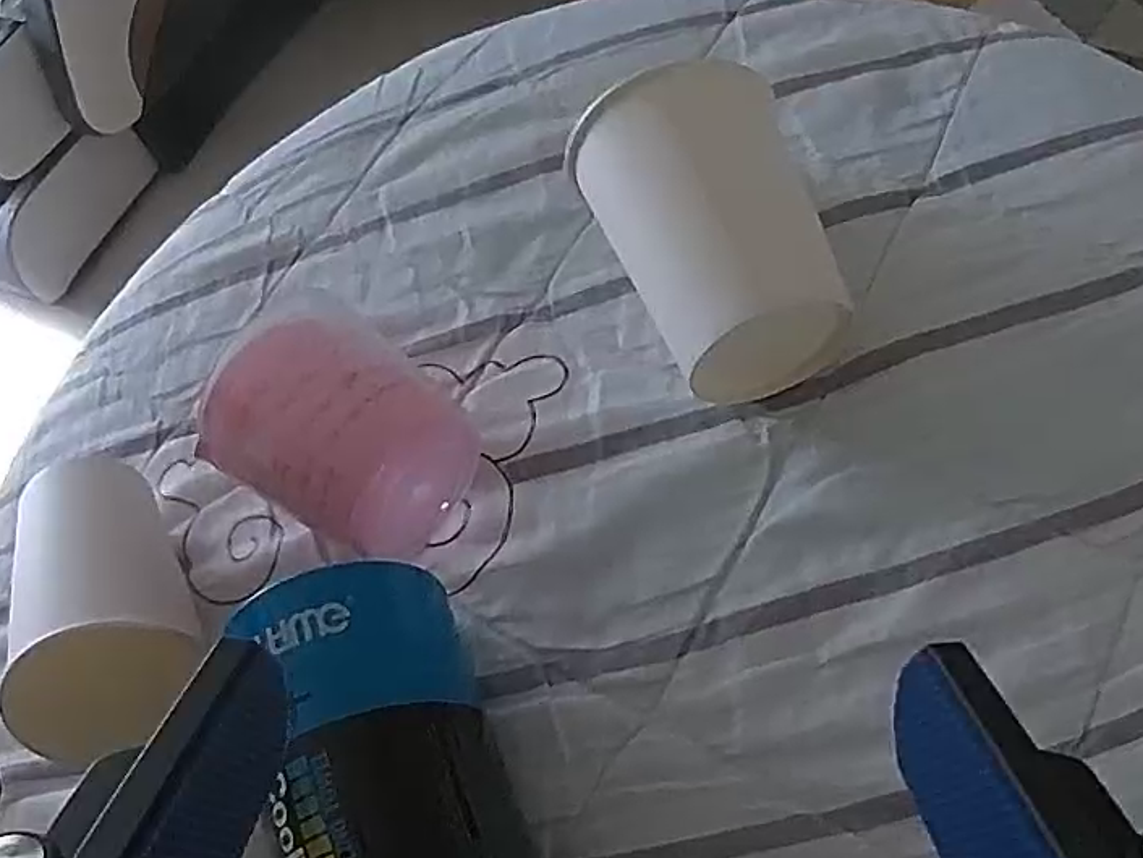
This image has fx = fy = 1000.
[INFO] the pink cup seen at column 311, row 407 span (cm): 8.2
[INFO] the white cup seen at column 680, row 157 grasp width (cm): 5.8
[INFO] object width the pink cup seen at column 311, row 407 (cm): 5.8
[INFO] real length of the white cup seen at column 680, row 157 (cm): 10.2
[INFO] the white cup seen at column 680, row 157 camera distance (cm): 28.0
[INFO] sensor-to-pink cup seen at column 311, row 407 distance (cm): 27.8
